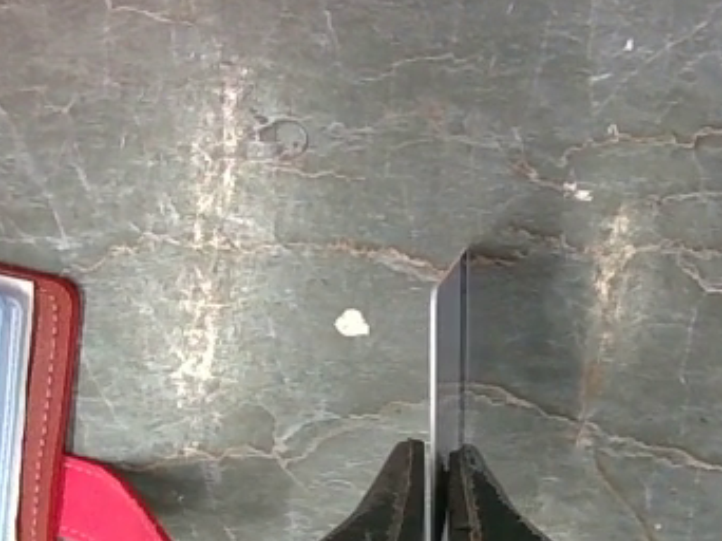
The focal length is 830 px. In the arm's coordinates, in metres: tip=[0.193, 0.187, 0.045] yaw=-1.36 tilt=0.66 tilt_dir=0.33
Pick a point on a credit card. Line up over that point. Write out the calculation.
Credit card: at (450, 343)
Going straight down, the gripper lands at: (449, 409)
Error right in the picture: about 0.000 m
Error up in the picture: about 0.014 m
Picture right, in the arm's axes = (cos(yaw), sin(yaw)) = (cos(-1.36), sin(-1.36)) = (0.209, -0.978)
Picture up, in the arm's axes = (-sin(yaw), cos(yaw)) = (0.978, 0.209)
Move = error right * picture right + error up * picture up = 0.000 * (0.209, -0.978) + 0.014 * (0.978, 0.209) = (0.014, 0.003) m
Target = tip + move = (0.193, 0.187) + (0.014, 0.003) = (0.207, 0.190) m
Distance to move = sqrt(0.014^2 + 0.003^2) = 0.014 m
Lined up before the move (within 0.02 m)? 0.014 < 0.02, so yes
